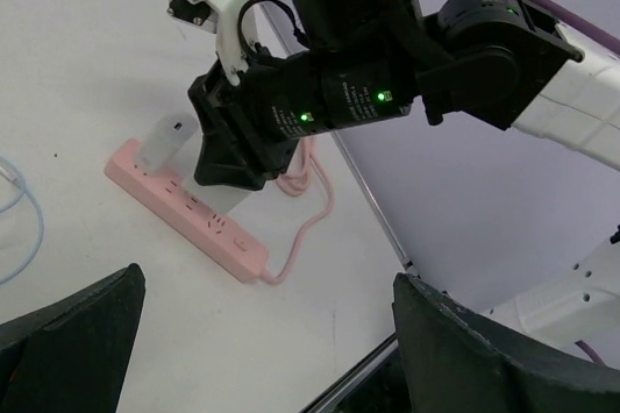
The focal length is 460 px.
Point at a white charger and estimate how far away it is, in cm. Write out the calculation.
Location: (165, 140)
Endpoints: (142, 169), (188, 113)
Size in pixels = sqrt((188 - 142)**2 + (169 - 113)**2) = 72 px
Physical size ~ 7.4 cm
Distance = focal length * physical size / size in pixels = 460 * 7.4 / 72 = 47.3 cm
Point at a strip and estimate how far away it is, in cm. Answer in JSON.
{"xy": [193, 213], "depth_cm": 48.9}
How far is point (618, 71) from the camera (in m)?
0.27
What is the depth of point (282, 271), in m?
0.58
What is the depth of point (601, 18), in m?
0.62
